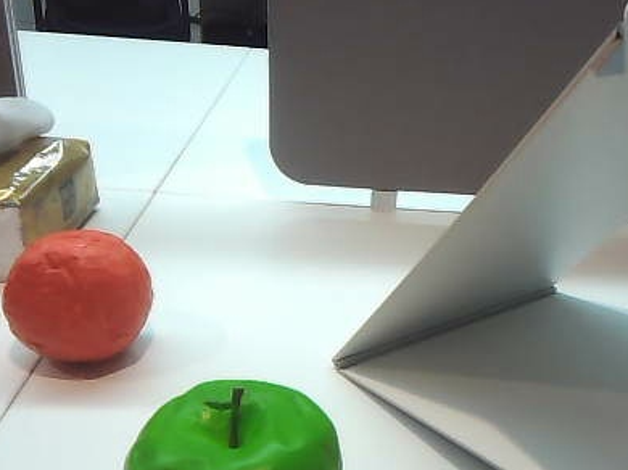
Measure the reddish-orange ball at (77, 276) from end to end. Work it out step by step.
Actual size ≈ 6.8 cm
Edge pixels: (77, 230), (77, 361)
Size in the image = 361 − 230 = 131 px
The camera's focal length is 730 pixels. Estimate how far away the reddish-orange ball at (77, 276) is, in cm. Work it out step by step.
Distance = focal length × actual size / size in the image = 730 × 6.8 / 131 = 37.9 cm
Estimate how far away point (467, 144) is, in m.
0.629
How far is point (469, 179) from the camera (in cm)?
64.5
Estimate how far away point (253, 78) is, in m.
1.071
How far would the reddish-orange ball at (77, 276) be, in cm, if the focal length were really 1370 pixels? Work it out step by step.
Distance = focal length × actual size / size in the image = 1370 × 6.8 / 131 = 71.1 cm
